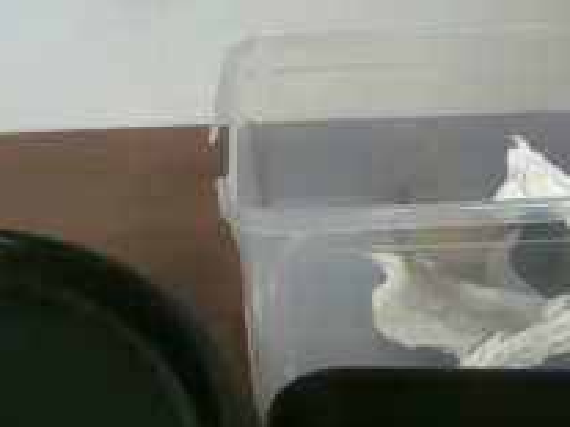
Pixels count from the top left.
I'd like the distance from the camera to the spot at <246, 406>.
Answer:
Seen from the camera, the spot at <246, 406> lies at a depth of 37.0 cm.
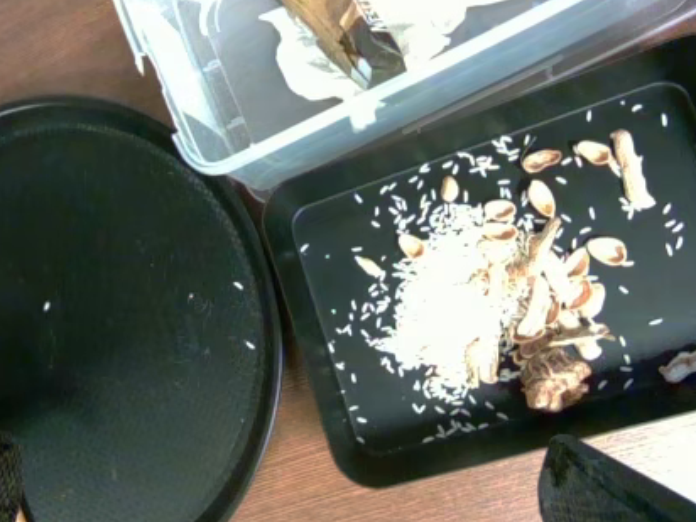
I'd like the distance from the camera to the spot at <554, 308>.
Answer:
Seen from the camera, the spot at <554, 308> lies at a depth of 33.9 cm.
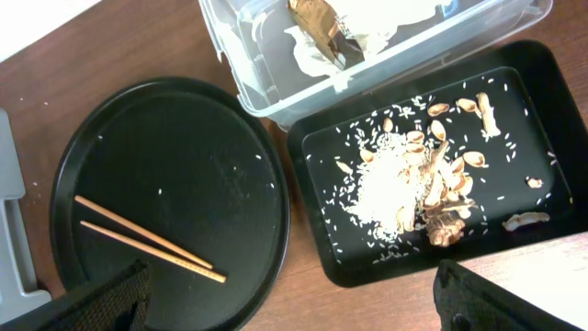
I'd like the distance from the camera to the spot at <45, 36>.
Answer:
Seen from the camera, the spot at <45, 36> lies at a depth of 49.7 cm.
